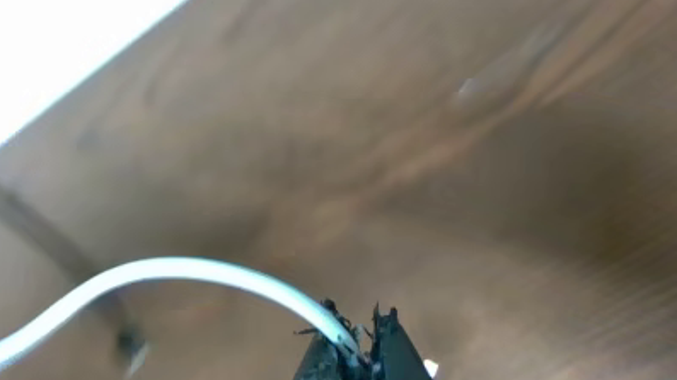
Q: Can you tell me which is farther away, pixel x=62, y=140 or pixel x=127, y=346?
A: Pixel x=62, y=140.
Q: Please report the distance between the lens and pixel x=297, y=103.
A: Approx. 45.8 centimeters.
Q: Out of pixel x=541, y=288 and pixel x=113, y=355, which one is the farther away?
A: Pixel x=113, y=355.
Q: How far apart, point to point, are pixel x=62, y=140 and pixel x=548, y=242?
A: Approx. 50.8 centimeters.
